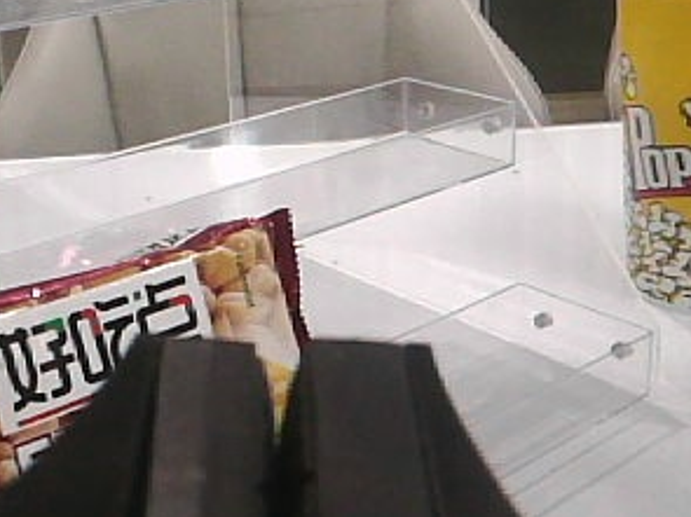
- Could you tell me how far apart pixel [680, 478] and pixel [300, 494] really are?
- 42.6 cm.
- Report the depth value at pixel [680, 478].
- 48.5 cm.
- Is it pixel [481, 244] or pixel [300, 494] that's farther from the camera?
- Pixel [481, 244].
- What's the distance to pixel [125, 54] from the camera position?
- 103.5 cm.
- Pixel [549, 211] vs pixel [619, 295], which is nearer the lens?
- Pixel [619, 295].
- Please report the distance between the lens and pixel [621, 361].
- 57.2 cm.
